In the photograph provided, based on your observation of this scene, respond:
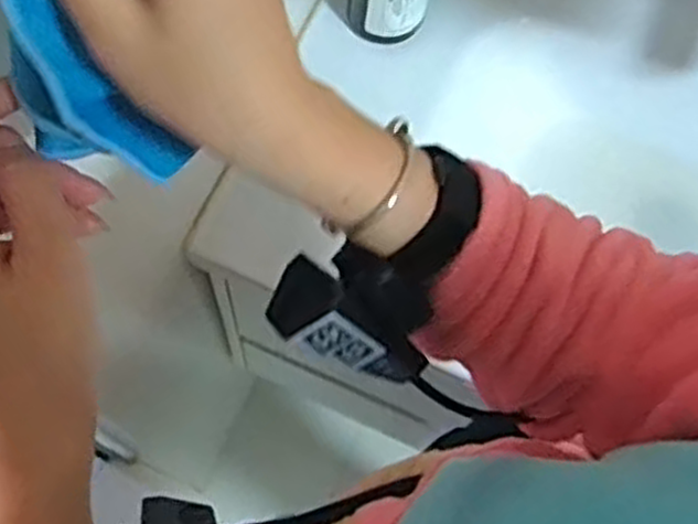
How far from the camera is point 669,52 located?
2.637ft

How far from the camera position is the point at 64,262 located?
0.29m

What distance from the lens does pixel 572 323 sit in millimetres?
355

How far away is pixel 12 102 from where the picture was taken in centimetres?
31.2

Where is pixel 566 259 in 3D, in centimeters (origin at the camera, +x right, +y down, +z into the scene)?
(9.1, -0.2, 36.0)

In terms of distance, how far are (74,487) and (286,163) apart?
13.7cm

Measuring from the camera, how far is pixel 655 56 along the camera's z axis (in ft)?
2.65

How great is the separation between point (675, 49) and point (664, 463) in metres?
0.63

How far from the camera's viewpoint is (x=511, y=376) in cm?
38.3

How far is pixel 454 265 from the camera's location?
34.1cm

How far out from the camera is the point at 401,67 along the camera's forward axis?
0.85 meters

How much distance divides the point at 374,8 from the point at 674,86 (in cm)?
31.7

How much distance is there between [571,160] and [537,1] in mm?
174

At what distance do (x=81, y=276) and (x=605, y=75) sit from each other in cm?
66.6

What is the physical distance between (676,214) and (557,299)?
2.042 ft

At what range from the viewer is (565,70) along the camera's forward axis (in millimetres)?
840

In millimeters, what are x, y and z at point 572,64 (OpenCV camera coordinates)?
(224, -200, 834)

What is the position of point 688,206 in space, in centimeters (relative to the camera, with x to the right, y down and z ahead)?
(35.9, -6.2, 90.2)
